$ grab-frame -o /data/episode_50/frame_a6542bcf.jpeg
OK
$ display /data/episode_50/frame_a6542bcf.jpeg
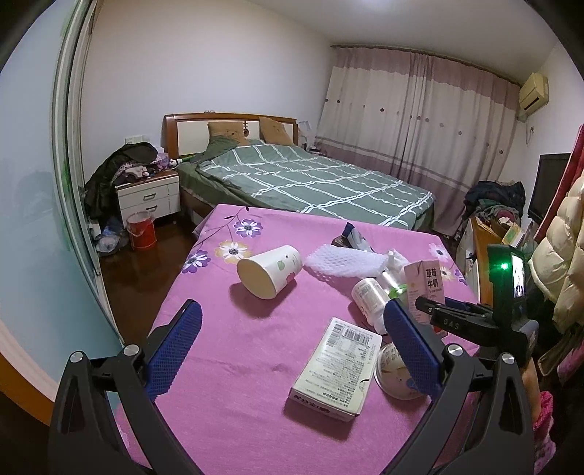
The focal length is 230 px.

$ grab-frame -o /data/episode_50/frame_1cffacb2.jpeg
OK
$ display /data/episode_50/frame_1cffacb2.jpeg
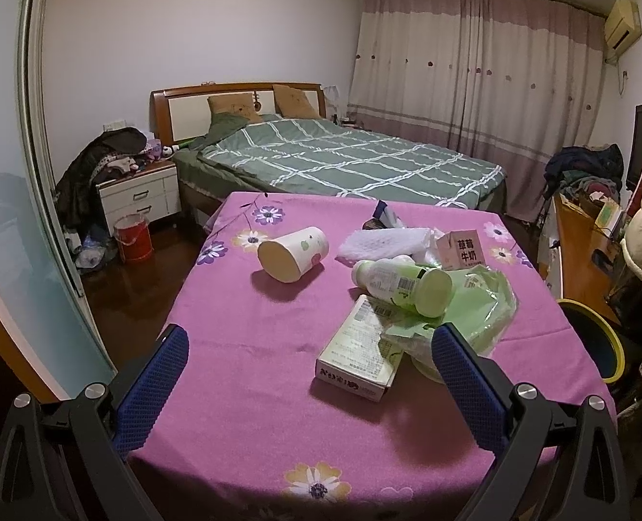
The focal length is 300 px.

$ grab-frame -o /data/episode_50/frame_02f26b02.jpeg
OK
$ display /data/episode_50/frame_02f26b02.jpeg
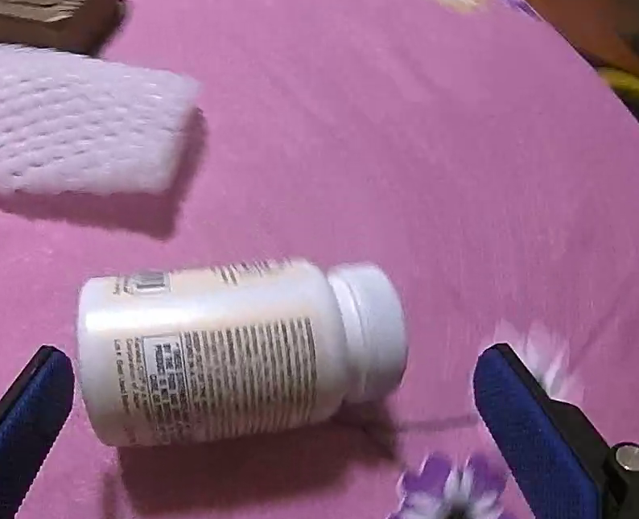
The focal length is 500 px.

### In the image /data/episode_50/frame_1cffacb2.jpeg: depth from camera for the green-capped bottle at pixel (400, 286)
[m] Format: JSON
{"result_m": 0.31}

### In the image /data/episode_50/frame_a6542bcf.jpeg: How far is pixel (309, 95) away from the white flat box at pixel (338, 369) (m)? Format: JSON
{"result_m": 3.74}

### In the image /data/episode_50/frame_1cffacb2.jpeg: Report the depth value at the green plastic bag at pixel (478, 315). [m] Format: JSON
{"result_m": 0.26}

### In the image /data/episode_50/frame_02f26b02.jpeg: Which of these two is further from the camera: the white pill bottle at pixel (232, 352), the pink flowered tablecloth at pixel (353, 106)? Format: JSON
{"result": "pink flowered tablecloth"}

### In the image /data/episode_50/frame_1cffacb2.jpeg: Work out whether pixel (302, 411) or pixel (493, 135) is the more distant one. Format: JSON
{"result": "pixel (493, 135)"}

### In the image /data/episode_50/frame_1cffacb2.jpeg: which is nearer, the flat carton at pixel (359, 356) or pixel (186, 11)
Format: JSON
{"result": "flat carton at pixel (359, 356)"}

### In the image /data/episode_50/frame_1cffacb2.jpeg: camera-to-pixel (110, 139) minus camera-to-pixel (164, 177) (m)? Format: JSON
{"result_m": -0.33}

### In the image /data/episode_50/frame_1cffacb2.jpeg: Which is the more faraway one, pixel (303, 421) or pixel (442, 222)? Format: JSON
{"result": "pixel (442, 222)"}

